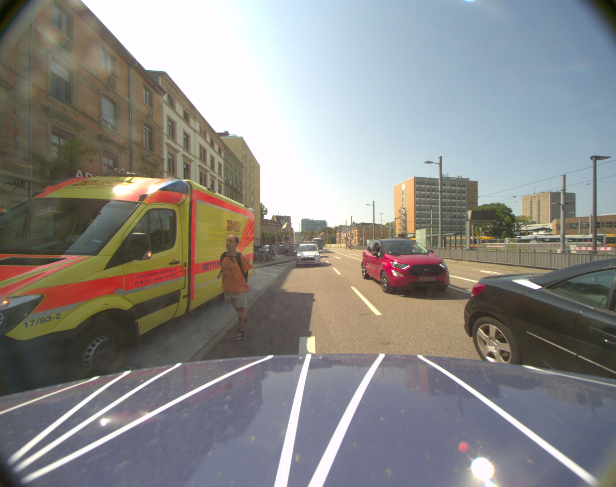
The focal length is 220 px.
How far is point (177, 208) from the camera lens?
11.7 ft

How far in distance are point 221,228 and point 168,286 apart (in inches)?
72.2

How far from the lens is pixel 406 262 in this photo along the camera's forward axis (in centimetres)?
601

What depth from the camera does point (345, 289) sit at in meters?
7.49

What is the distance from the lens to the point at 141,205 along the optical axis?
9.99 ft

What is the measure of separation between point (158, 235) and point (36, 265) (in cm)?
143

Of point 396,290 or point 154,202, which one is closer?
point 154,202

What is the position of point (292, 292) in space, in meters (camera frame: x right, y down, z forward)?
(-0.56, 1.59, 7.48)

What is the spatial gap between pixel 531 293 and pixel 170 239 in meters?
4.81

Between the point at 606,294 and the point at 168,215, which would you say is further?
the point at 168,215

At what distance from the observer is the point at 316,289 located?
7.66 metres

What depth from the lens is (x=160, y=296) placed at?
3208 mm

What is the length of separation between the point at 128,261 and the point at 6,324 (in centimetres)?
95

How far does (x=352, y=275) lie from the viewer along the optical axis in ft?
34.6

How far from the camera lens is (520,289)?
2.64 metres

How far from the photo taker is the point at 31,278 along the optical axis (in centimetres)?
206

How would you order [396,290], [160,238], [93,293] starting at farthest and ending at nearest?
[396,290]
[160,238]
[93,293]

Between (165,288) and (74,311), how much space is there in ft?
3.95

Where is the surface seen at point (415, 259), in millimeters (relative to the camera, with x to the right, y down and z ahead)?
(3070, 400, 6230)

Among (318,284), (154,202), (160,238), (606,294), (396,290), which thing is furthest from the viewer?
(318,284)

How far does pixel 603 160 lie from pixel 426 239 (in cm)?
3503

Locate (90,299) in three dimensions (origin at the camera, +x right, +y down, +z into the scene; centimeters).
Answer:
(-228, 56, 226)

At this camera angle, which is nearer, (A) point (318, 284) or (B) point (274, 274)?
(A) point (318, 284)
